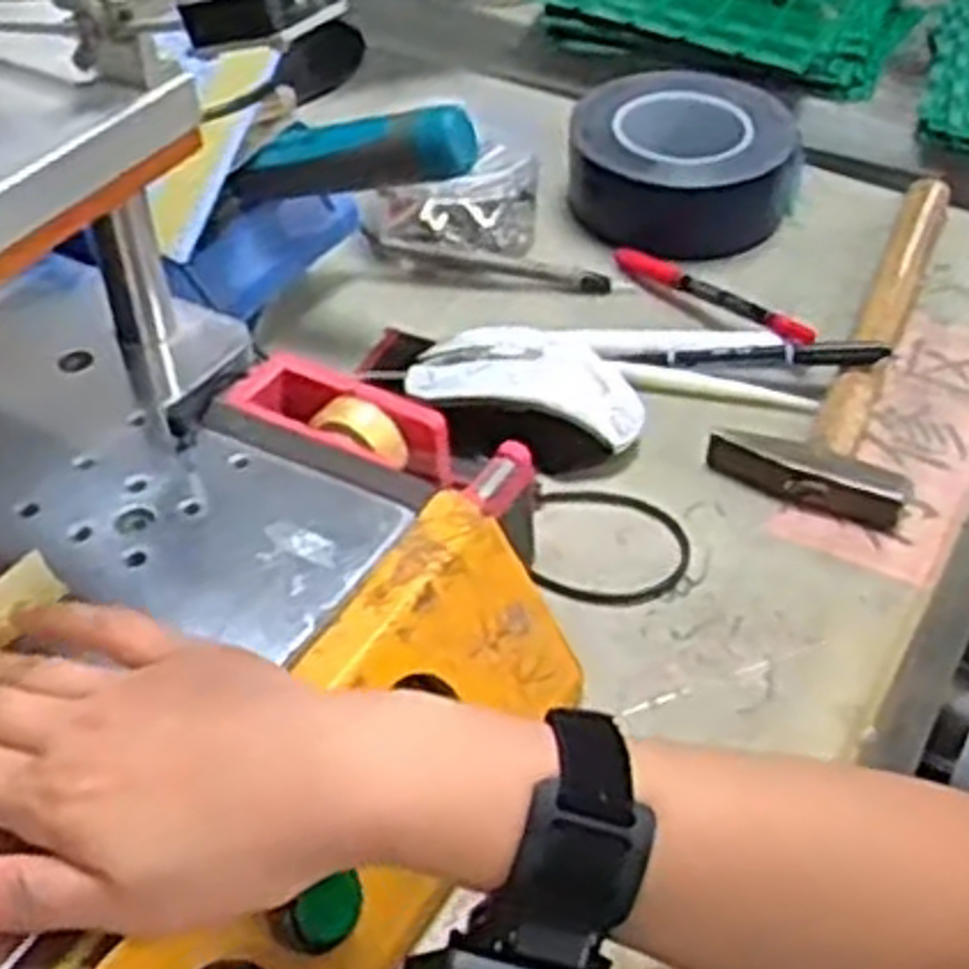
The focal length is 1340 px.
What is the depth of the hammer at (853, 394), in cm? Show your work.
Edge pixels: (924, 177), (823, 514)
Actual size across the line of sight ≈ 19.1 cm
Size in the image = √((924 − 823)² + (514 − 177)²) = 352 px
Distance from the camera = focal length × actual size / size in the image = 1340 × 19.1 / 352 = 72.7 cm
